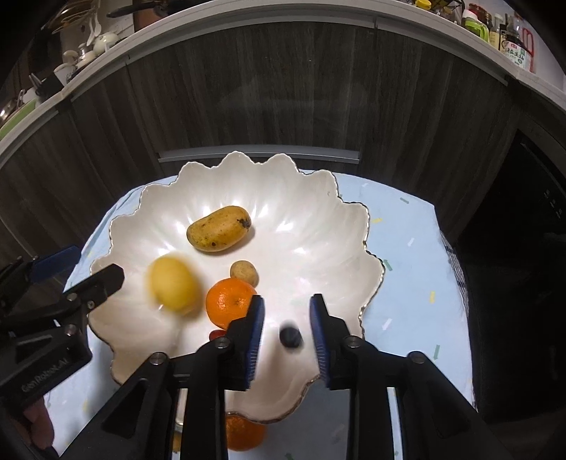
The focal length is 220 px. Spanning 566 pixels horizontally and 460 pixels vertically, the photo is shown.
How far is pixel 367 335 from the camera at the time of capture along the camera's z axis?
0.182 metres

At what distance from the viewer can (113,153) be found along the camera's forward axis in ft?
1.748

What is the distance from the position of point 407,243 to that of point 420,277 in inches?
1.89

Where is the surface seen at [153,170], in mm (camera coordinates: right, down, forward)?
(-436, -241, 593)

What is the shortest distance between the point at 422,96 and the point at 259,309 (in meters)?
0.510

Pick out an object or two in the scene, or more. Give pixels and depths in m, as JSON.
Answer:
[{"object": "small dark blueberry", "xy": [291, 336], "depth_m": 0.175}, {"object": "light blue tablecloth", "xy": [414, 269], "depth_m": 0.218}]

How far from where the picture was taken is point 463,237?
529 mm

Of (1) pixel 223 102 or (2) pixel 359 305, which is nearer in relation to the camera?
(2) pixel 359 305

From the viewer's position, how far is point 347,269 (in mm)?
185

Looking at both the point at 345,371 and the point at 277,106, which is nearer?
the point at 345,371

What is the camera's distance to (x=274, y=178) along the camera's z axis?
0.252 metres

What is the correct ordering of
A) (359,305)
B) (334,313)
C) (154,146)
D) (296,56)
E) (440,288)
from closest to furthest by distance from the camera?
(359,305) → (334,313) → (440,288) → (296,56) → (154,146)

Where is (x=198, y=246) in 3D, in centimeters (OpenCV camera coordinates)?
(-9.6, 0.3, 22.4)

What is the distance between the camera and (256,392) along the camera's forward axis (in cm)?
13.3

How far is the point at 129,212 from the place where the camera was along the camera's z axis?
0.975ft

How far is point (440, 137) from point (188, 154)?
0.661m

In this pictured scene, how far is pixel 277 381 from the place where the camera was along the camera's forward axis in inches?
5.56

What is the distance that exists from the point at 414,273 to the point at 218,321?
209mm
